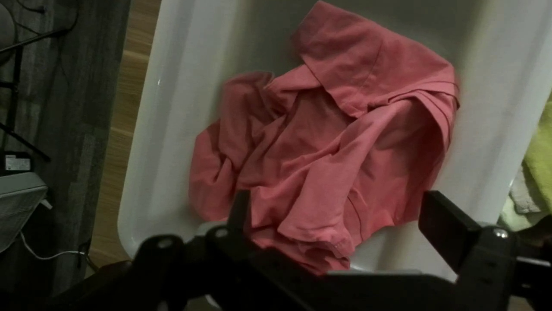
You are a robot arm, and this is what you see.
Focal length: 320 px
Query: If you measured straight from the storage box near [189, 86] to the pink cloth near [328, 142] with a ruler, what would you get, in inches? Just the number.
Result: 5.4
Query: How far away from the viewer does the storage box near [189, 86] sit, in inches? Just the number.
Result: 11.0
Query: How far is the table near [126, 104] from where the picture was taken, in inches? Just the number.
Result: 26.0
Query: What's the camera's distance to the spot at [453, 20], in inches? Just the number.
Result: 10.9
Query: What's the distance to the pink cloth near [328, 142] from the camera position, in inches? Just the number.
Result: 12.0
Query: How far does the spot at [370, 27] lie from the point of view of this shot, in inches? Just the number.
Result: 11.0
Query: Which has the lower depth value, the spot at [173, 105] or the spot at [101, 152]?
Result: spot at [173, 105]
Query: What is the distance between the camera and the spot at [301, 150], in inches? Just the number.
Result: 12.1
